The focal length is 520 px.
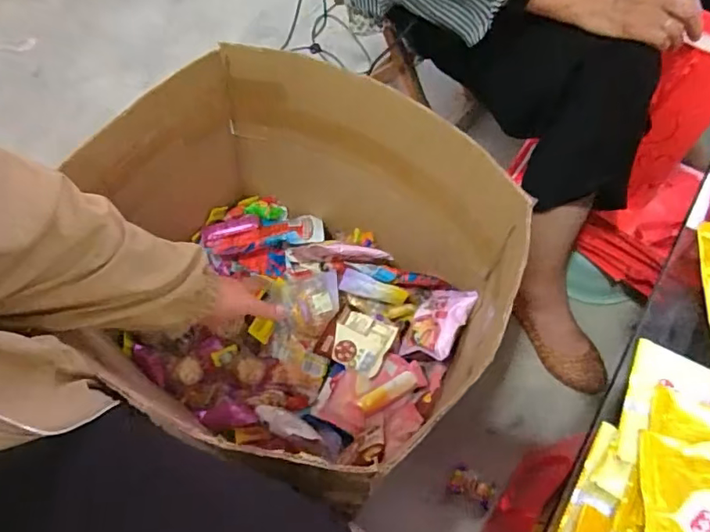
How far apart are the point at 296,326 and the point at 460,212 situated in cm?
28.9

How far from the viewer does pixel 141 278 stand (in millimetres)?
464

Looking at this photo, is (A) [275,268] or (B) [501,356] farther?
(B) [501,356]

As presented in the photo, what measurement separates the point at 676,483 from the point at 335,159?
58.5 cm

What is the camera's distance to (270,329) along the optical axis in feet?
2.481

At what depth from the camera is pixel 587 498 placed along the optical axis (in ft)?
1.159

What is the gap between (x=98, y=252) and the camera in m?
0.415

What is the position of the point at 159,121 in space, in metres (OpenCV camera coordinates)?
(-0.247, -0.183, 0.645)

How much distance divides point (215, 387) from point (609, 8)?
0.700 m

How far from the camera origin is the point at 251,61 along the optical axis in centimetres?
63.8

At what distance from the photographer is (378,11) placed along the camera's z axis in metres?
0.850

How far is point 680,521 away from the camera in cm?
32.2

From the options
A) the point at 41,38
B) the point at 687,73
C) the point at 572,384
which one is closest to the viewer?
the point at 687,73

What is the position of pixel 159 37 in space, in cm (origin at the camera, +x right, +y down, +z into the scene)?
(-48.0, -56.1, 125.2)

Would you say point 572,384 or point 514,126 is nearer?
point 514,126

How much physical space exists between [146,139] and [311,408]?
1.436ft

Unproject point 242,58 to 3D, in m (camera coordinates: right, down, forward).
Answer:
(-0.140, -0.257, 0.636)

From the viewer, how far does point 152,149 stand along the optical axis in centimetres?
67.4

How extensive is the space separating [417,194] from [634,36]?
31.2cm

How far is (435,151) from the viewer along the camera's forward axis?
2.122ft

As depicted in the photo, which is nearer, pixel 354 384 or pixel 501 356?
pixel 354 384

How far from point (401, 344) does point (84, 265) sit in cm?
49.6

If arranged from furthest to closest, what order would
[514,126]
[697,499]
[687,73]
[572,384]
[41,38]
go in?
[41,38]
[572,384]
[514,126]
[687,73]
[697,499]
